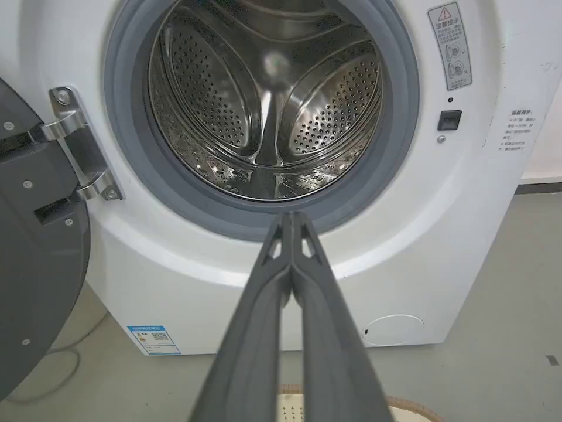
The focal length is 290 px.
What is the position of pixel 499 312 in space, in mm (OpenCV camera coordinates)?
(496, 232, 616)

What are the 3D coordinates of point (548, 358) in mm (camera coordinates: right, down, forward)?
(535, 297, 523)

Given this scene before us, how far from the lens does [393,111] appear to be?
0.298 m

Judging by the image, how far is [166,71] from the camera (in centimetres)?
40.5

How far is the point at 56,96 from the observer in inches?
11.91

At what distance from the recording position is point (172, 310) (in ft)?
1.644

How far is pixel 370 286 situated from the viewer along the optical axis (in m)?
0.443

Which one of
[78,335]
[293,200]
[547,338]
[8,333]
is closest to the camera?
[8,333]

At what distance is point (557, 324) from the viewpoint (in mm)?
572

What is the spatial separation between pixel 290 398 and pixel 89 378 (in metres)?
0.472

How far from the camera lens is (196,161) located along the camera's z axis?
0.487 metres

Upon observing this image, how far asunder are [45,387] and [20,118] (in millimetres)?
628

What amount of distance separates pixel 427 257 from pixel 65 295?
1.557 feet

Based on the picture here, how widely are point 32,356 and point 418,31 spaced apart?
1.853 feet

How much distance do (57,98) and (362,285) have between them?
45.3 centimetres

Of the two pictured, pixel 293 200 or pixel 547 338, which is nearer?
pixel 293 200

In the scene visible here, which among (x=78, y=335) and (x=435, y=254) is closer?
(x=435, y=254)

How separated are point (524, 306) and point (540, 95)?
0.577 meters

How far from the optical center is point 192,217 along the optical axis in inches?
15.74

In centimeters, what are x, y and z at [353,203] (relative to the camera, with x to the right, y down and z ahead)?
(9.6, -0.9, 37.2)

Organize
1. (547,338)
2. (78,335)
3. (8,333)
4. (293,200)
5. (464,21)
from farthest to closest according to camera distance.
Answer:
(78,335)
(547,338)
(293,200)
(8,333)
(464,21)

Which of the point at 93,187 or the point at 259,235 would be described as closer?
the point at 93,187

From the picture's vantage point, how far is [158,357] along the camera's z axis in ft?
2.081
